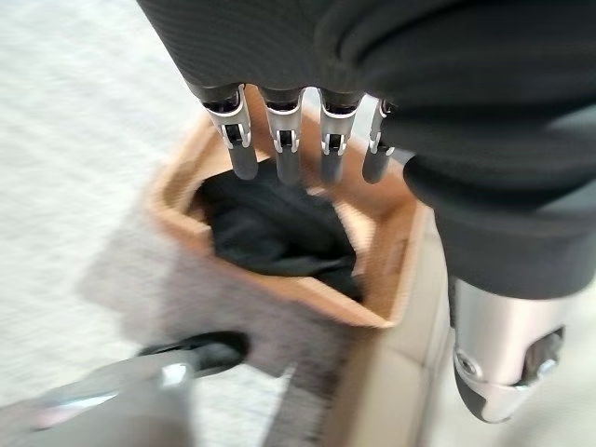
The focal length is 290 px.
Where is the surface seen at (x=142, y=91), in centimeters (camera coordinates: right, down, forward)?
(-34.2, -31.2, 61.6)

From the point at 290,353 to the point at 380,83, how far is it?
1.965 feet

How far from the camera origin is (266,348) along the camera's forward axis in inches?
23.01

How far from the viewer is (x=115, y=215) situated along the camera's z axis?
54.4cm

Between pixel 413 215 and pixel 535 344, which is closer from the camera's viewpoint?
pixel 535 344

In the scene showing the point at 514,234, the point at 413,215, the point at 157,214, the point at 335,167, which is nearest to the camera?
the point at 514,234

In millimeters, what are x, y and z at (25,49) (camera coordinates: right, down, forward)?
(-539, -368, 554)

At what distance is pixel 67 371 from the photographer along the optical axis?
0.47 meters

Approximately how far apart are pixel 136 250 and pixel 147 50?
445 mm

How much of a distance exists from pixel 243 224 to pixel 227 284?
10.19 inches

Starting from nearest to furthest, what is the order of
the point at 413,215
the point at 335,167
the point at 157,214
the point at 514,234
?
1. the point at 514,234
2. the point at 335,167
3. the point at 157,214
4. the point at 413,215

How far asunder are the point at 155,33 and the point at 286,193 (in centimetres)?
57.7

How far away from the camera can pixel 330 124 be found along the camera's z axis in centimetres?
14.3

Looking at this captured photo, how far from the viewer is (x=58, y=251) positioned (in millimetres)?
501

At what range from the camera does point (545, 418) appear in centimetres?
32.7

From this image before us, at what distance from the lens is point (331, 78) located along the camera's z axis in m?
0.07

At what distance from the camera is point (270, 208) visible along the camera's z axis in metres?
0.37

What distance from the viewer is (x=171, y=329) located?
1.750 ft

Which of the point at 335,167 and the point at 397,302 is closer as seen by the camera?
the point at 335,167

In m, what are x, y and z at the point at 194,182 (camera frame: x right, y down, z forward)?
(-0.187, -0.099, 0.494)

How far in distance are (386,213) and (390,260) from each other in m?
0.12

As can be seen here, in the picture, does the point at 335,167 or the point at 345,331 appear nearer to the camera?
the point at 335,167

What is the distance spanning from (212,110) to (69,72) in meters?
0.68
